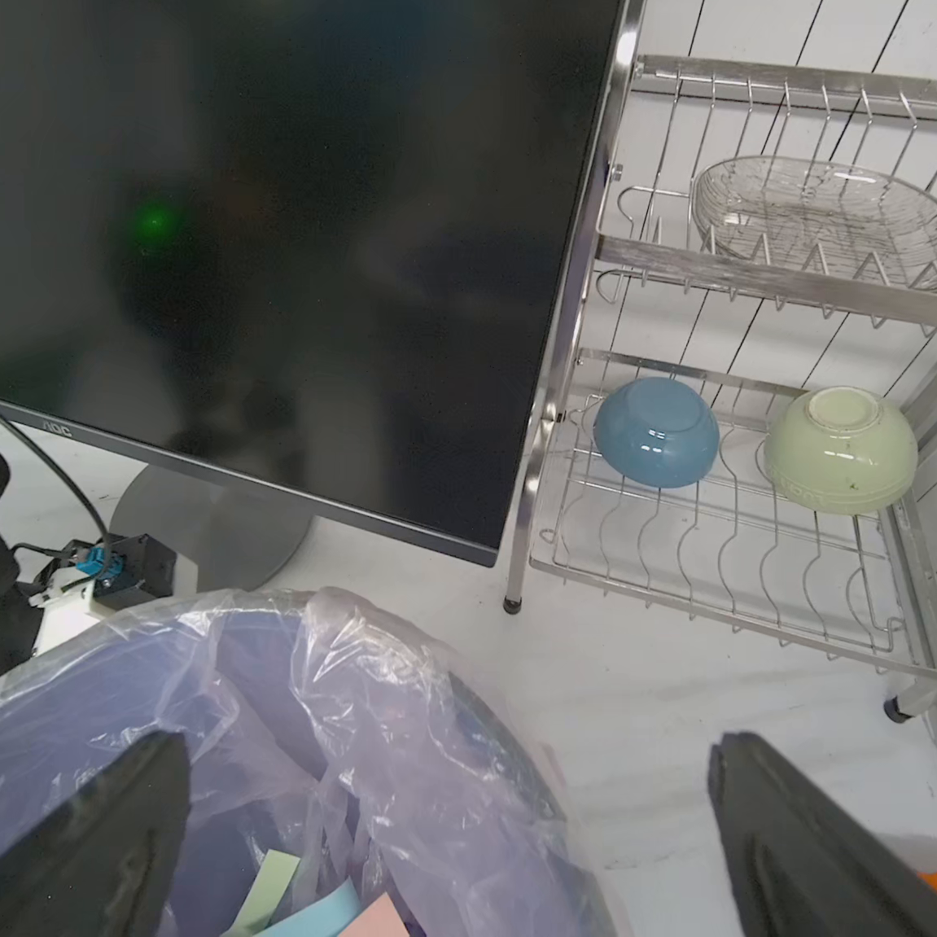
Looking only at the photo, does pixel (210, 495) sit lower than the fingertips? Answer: no
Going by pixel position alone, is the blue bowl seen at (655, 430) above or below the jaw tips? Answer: above
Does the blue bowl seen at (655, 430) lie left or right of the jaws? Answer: right
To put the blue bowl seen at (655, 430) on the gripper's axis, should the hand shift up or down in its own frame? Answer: down
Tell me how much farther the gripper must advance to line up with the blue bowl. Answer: 39.3 centimeters
